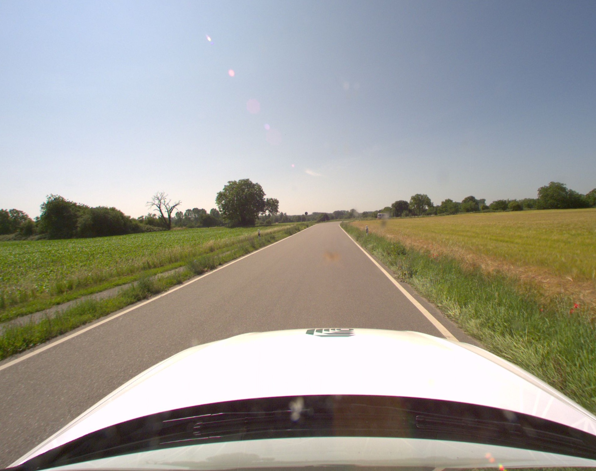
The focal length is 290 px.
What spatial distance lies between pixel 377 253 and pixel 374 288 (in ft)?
16.8

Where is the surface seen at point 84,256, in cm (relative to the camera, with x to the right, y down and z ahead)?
(-1675, 153, 2519)

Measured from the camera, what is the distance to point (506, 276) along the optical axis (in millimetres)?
5675

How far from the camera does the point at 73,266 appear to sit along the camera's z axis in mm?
20557

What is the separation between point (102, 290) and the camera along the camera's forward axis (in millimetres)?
10824

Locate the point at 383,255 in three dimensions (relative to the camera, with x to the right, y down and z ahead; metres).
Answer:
(3.07, 0.70, 10.16)

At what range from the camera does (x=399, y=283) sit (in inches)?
266

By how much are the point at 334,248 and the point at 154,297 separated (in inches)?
378

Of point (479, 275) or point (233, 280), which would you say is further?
point (233, 280)

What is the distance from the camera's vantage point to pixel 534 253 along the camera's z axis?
9.20 m

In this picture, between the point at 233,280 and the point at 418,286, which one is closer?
the point at 418,286

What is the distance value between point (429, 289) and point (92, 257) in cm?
2589

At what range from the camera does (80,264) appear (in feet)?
69.2

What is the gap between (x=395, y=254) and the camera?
359 inches

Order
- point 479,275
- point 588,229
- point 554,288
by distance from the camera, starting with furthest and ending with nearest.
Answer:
point 588,229
point 479,275
point 554,288

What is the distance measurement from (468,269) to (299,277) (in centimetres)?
436

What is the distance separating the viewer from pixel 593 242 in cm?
1154

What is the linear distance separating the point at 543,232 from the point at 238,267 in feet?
60.7

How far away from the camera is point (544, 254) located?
895 cm

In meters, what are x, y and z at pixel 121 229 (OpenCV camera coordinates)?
(-41.66, -1.53, 74.78)

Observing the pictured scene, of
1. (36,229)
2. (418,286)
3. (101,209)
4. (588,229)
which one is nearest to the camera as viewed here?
(418,286)

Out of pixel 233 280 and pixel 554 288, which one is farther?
pixel 233 280

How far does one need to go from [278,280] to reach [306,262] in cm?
300
